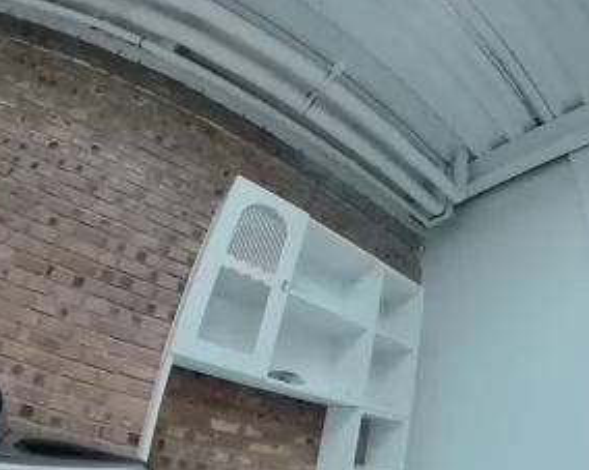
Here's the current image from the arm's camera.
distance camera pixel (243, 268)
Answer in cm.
102.3 cm.
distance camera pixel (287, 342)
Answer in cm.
125.1 cm.
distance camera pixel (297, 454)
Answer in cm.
111.8 cm.
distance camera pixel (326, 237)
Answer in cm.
130.6 cm.
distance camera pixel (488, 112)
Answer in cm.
167.4 cm.
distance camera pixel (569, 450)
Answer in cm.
68.5 cm.
